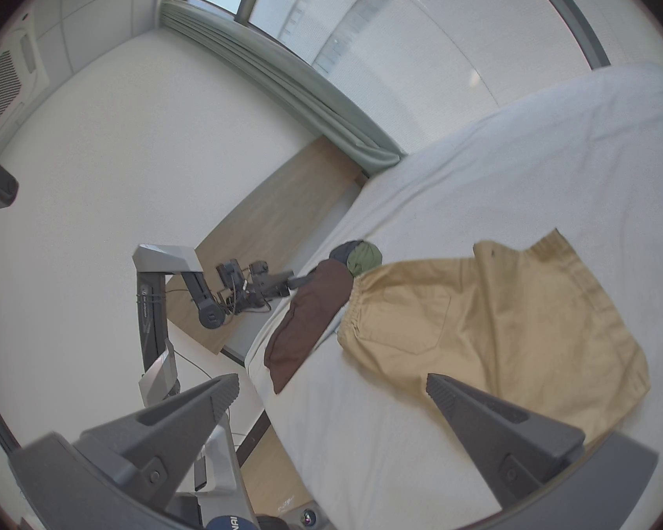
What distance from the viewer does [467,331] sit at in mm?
229

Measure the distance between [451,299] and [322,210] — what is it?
1.06 metres

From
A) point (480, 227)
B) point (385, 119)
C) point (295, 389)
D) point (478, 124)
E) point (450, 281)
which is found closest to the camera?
point (450, 281)

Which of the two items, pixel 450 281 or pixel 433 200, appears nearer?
pixel 450 281

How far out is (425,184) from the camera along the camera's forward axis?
66.7 cm

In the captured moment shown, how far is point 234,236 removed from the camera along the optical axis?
97.1cm

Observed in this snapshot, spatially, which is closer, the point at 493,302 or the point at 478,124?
the point at 493,302

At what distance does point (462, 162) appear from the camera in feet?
1.88

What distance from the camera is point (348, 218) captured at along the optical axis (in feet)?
3.51

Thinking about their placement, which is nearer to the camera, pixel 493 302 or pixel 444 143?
pixel 493 302

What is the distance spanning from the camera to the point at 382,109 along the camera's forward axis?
112.0 centimetres

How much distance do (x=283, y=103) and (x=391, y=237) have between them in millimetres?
1341

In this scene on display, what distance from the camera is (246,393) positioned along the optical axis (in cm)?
92.4

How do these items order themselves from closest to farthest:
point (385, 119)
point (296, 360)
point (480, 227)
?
1. point (480, 227)
2. point (296, 360)
3. point (385, 119)

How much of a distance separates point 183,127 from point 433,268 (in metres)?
1.48

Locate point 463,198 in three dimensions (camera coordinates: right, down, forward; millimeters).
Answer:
(332, -169, 444)

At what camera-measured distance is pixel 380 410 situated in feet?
0.83

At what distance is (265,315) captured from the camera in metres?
0.99

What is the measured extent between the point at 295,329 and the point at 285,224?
69.6 cm

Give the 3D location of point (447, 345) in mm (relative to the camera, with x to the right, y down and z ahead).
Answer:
(156, 107, 238)

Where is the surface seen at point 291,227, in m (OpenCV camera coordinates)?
(-0.225, -0.211, 1.121)

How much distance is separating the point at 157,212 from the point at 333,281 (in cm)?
98.4

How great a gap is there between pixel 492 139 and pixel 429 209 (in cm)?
38.8
